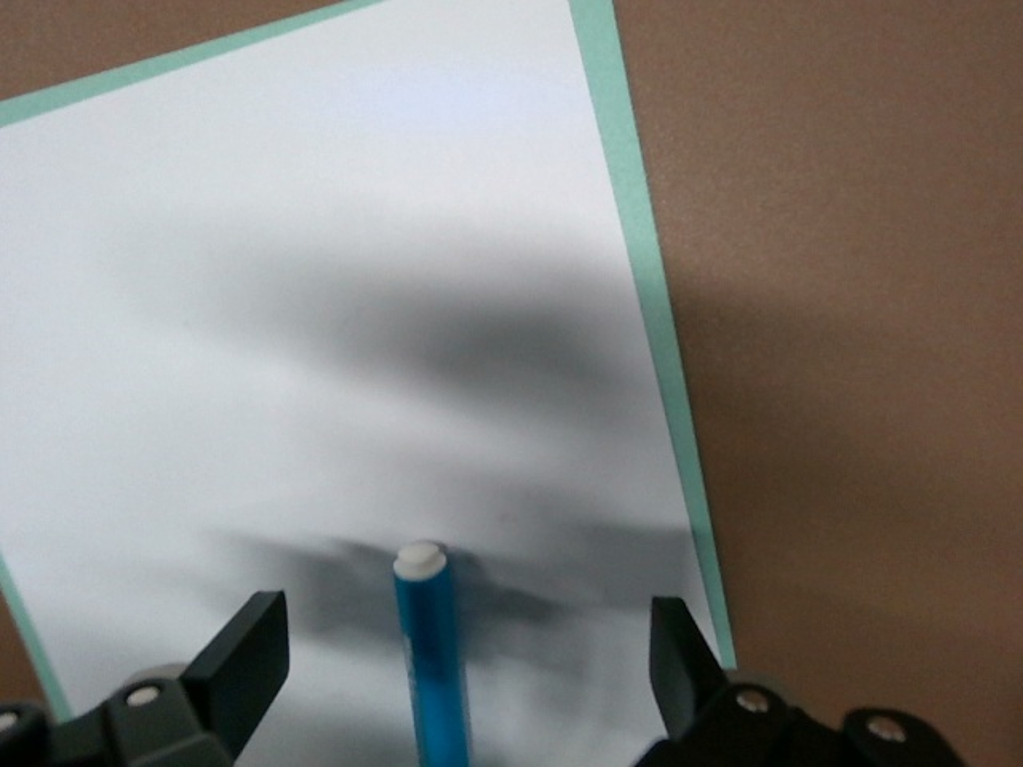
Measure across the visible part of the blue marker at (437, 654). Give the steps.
Actual span ≈ 1.5 cm
Edge pixels: (408, 658), (459, 652)
Span in pixels = √((459 − 408)² + (658 − 652)²) = 51 px
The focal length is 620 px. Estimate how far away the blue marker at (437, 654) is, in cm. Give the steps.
Distance from the camera = focal length × actual span ÷ span in pixels = 620 × 1.5 ÷ 51 = 18.2 cm
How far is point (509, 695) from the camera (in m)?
0.19
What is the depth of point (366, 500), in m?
0.18
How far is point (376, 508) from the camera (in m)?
0.18
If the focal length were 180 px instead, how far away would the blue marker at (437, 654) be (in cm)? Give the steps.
Distance from the camera = focal length × actual span ÷ span in pixels = 180 × 1.5 ÷ 51 = 5.3 cm
